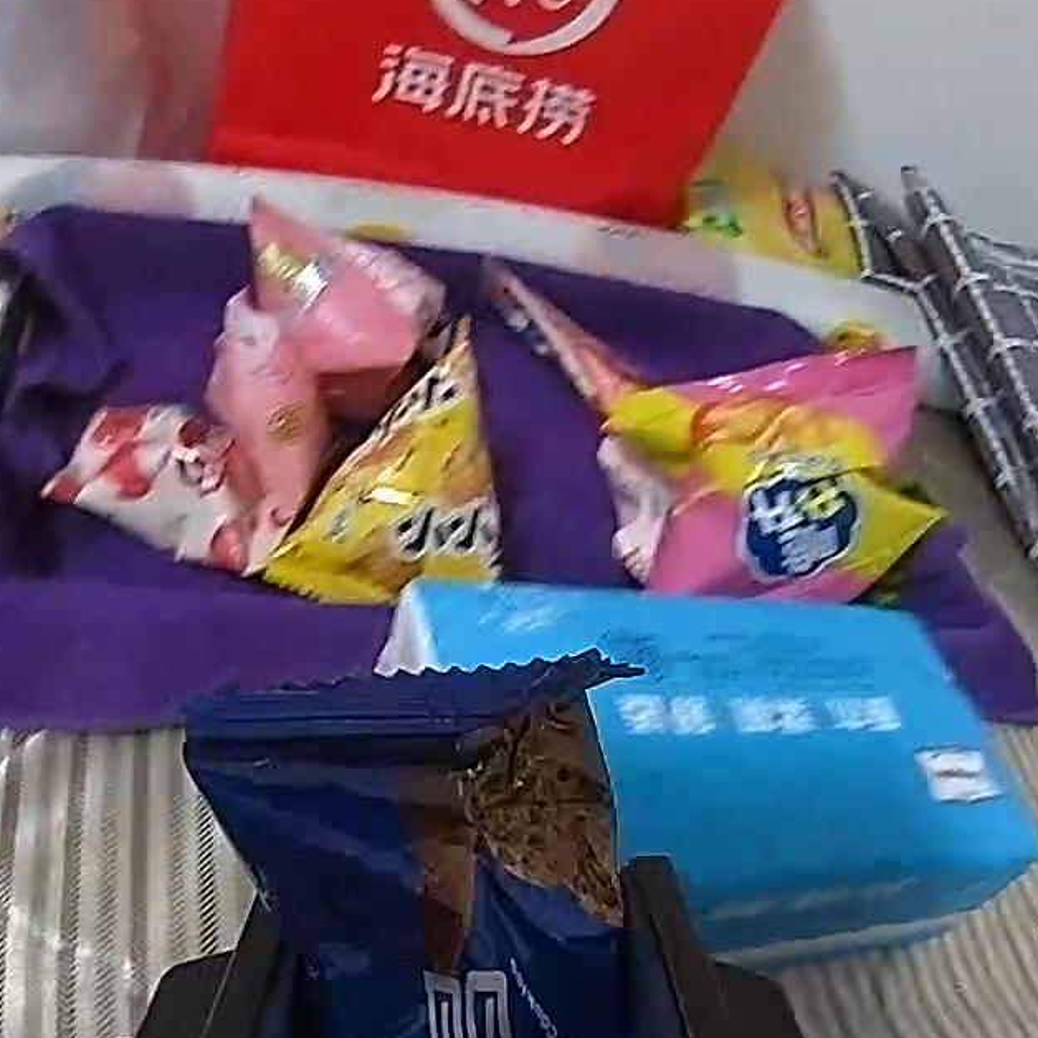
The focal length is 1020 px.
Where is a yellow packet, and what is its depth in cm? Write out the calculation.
Location: (410, 503)
Opposite edges: (360, 447), (499, 568)
Apparent size = √((499 − 360)² + (568 − 447)²) = 184 px
Real size ≈ 5.0 cm
Depth = focal length × real size ÷ apparent size = 1020 × 5.0 ÷ 184 = 27.7 cm
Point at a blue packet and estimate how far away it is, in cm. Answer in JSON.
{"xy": [419, 823], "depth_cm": 9.5}
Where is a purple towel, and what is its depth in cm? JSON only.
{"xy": [5, 607], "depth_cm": 21.5}
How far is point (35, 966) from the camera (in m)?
0.20
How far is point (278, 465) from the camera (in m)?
0.28
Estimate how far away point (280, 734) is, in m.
0.09
